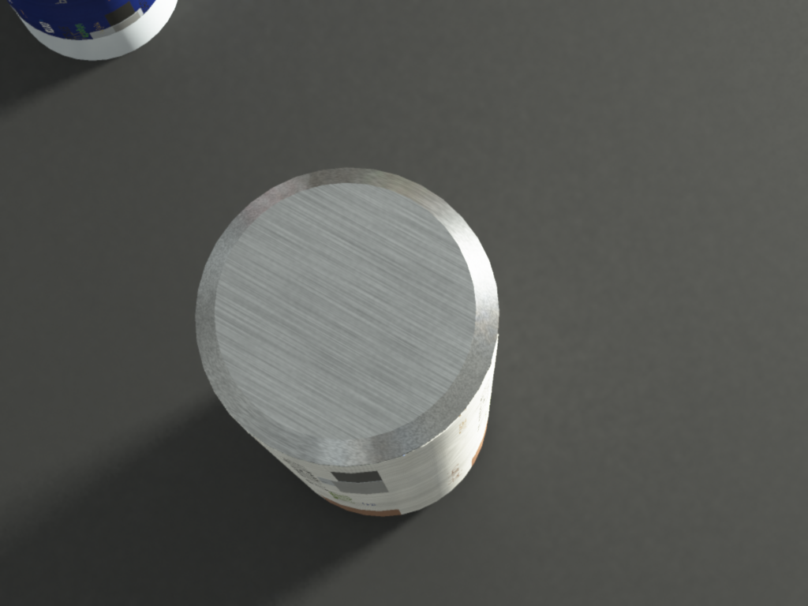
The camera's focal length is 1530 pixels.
Please identify which of the can at column 354, row 336 and point column 102, row 39 is nearest the camera.
a: the can at column 354, row 336
b: point column 102, row 39
a: the can at column 354, row 336
How far back from the lens is point column 62, row 52?
a: 0.291 m
b: 0.590 m
c: 0.414 m
c: 0.414 m
Is point column 275, row 297 further away from the camera than point column 539, row 154?
a: No
b: Yes
a: No
So how far away from us is point column 460, row 207 in this picture?
a: 4.119 m
b: 1.900 m
c: 0.404 m
d: 0.876 m
c: 0.404 m
In this picture, how far from the camera is point column 494, row 110?
a: 0.409 m
b: 0.228 m
a: 0.409 m
So how far away from us is point column 1, row 88 in this picture?
a: 0.415 m
b: 0.615 m
a: 0.415 m
